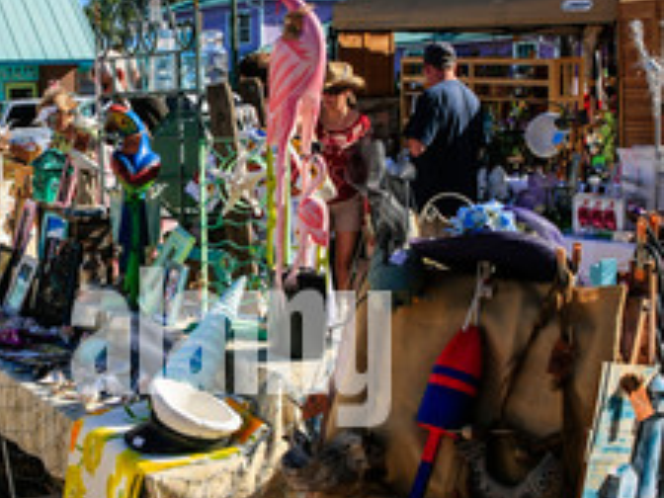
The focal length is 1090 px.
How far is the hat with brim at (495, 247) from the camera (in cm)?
205.1
